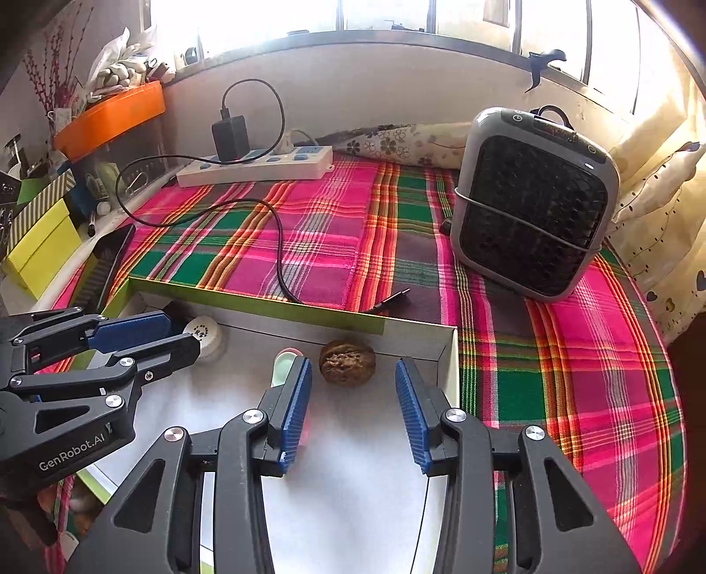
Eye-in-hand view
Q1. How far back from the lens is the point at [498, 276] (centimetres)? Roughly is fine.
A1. I'd estimate 19 cm.

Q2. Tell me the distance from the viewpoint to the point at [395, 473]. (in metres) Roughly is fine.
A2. Approximately 0.11 m.

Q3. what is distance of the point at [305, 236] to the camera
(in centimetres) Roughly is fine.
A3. 25 cm or so.

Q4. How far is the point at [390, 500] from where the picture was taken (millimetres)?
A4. It's 104 mm away.

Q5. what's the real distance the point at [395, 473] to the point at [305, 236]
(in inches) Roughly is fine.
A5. About 8 in, straight-line.

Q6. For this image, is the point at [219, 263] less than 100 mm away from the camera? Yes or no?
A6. no

